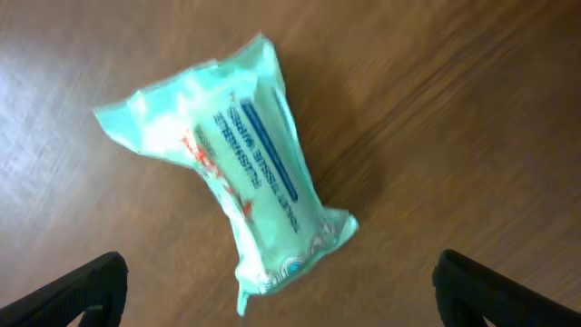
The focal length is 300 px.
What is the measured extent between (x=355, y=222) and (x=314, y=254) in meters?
0.043

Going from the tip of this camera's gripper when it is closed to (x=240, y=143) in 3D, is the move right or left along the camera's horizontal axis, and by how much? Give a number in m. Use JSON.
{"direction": "left", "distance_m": 0.020}

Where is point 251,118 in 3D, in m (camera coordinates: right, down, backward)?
(-0.017, -0.019, -0.125)

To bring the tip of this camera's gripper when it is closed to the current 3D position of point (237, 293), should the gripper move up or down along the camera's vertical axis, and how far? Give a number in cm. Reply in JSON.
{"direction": "down", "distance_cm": 5.5}

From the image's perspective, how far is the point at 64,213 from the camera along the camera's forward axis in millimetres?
179

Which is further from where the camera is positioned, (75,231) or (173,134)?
(75,231)

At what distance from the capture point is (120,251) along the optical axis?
0.189 meters

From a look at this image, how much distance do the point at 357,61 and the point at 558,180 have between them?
146 mm

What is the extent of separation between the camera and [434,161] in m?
0.172

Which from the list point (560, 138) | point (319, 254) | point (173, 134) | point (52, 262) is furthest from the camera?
point (52, 262)

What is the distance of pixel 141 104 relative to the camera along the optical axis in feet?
0.400

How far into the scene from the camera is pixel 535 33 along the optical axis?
0.149 meters

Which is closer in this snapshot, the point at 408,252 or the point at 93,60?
the point at 93,60

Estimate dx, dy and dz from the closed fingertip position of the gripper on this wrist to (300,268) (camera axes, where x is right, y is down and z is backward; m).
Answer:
(0.006, 0.016, -0.045)

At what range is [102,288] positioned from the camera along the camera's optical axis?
82 mm

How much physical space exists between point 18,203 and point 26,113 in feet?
0.191

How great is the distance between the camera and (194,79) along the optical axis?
130 mm

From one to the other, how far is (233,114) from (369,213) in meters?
0.108

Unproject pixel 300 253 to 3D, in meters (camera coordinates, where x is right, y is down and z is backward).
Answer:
(0.005, 0.041, -0.136)

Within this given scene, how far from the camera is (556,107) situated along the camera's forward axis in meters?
0.163

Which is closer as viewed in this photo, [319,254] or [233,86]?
[233,86]

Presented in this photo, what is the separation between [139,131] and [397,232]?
0.518ft

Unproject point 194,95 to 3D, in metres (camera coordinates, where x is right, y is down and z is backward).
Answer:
(-0.040, -0.029, -0.123)

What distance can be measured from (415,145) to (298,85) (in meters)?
0.075

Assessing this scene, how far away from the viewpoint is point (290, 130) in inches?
5.30

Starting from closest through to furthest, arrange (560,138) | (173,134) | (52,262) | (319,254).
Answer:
(173,134), (319,254), (560,138), (52,262)

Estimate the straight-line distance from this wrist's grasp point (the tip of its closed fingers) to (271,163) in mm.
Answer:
48
